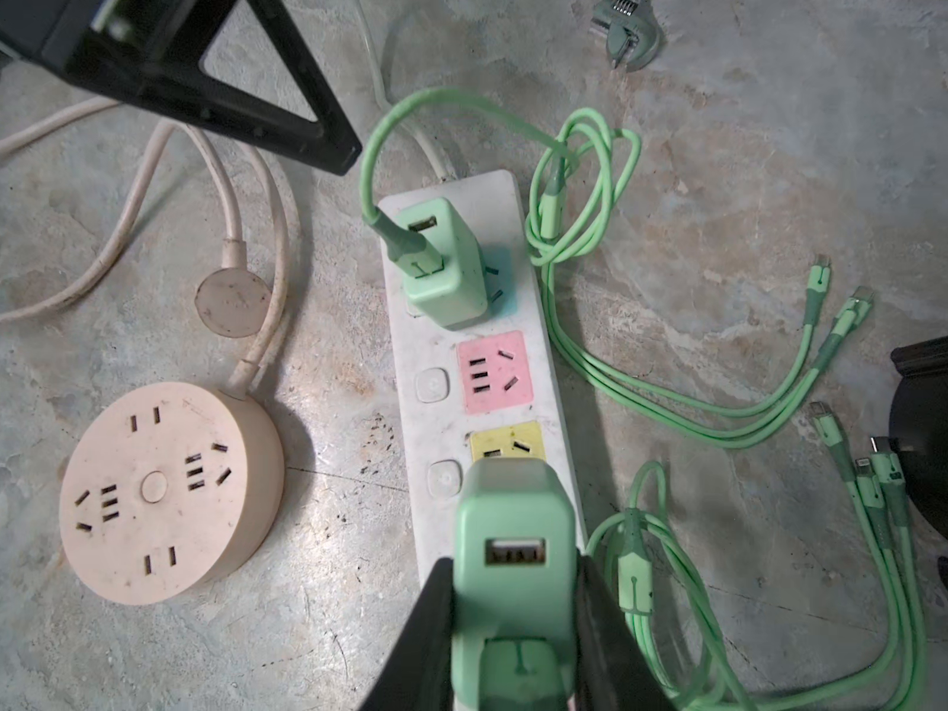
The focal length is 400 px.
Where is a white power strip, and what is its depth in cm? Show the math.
Position in the image: (458, 374)
Edges: (398, 388), (551, 359)
Span in pixels = √((551 − 398)² + (388 − 359)²) = 156 px
Actual span ≈ 7.7 cm
Depth = focal length × actual span ÷ span in pixels = 400 × 7.7 ÷ 156 = 19.7 cm
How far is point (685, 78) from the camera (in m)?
0.252
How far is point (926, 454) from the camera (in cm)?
18.5
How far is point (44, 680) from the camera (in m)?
0.213
